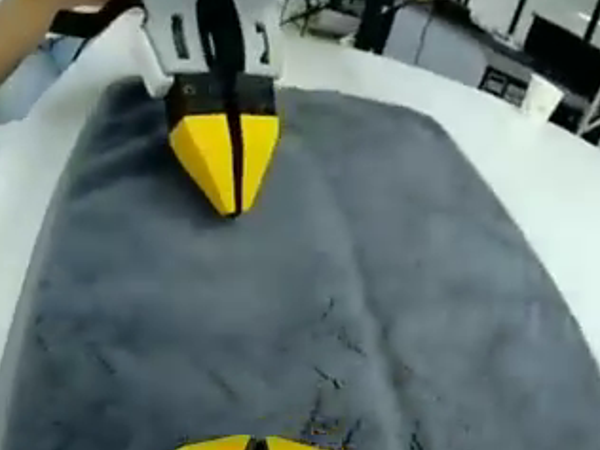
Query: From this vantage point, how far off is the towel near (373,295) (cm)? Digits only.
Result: 19.1
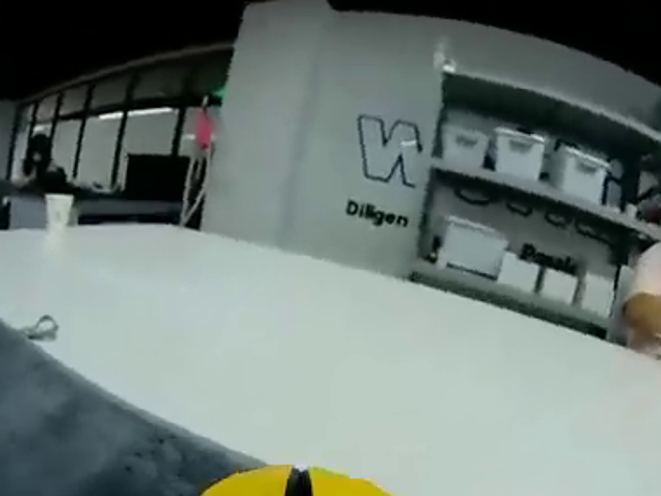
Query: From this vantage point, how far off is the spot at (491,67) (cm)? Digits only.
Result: 237.8
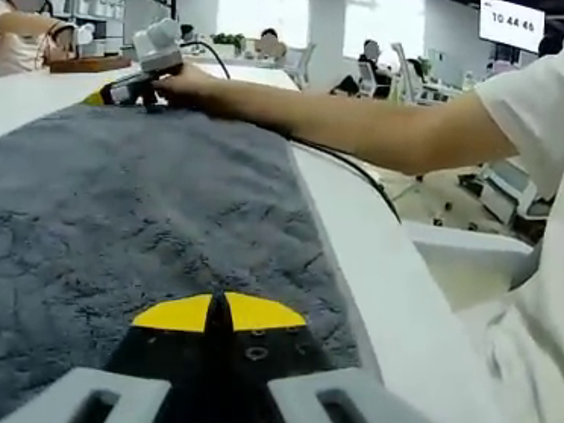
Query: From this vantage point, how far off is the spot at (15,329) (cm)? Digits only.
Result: 8.2
